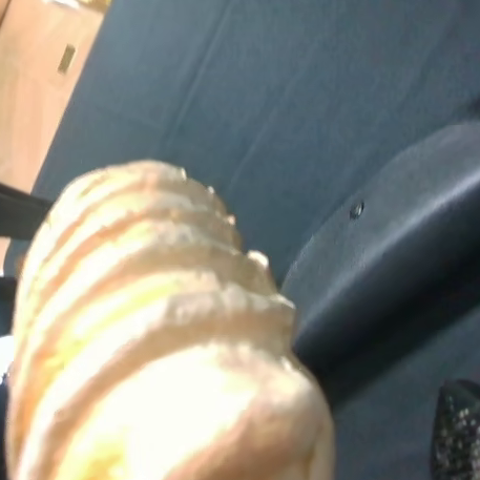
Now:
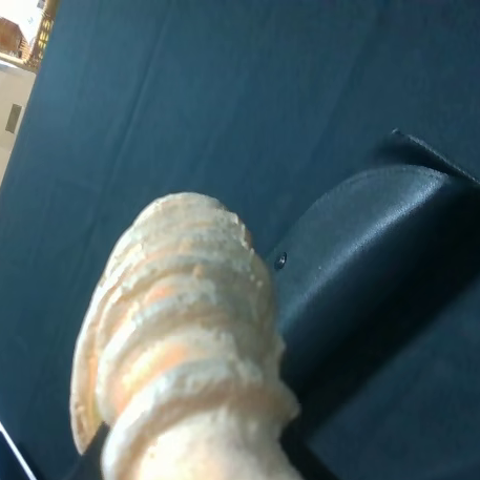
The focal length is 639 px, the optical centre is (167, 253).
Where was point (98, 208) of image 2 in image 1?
[162, 147]
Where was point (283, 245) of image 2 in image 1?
[360, 194]
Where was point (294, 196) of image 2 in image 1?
[374, 147]
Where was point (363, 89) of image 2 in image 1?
[462, 41]
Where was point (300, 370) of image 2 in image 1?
[366, 319]
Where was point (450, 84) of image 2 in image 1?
out of view
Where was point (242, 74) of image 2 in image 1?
[330, 17]
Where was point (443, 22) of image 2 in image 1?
out of view
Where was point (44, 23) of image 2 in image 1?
out of view
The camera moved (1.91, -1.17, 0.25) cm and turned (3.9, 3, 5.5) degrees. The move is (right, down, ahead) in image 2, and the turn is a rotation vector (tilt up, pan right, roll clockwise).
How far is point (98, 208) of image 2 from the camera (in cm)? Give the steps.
In image 1: (162, 147)
Lens distortion: small
Corrected for the turn = (162, 147) rotated by (-3.9, -3, -5.5) degrees = (121, 194)
Disparity in x = 121 - 98 = 23 px
Pixels from centre = 121 - 167 = -46 px
Depth = (focal length * move right - pixels from centre * move ahead) / disparity = (639 * 1.91 - (-46) * 0.25) / 23 = (1220.49 - (-11.5)) / 23 = 1231.99 / 23 = 53.6 cm
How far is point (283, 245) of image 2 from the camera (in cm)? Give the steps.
In image 1: (360, 194)
Lens distortion: small
Corrected for the turn = (360, 194) rotated by (-3.9, -3, -5.5) degrees = (319, 222)
Disparity in x = 319 - 283 = 36 px
Pixels from centre = 319 - 167 = 152 px
Depth = (focal length * move right - pixels from centre * move ahead) / disparity = (639 * 1.91 - 152 * 0.25) / 36 = (1220.49 - 38) / 36 = 1182.49 / 36 = 32.8 cm
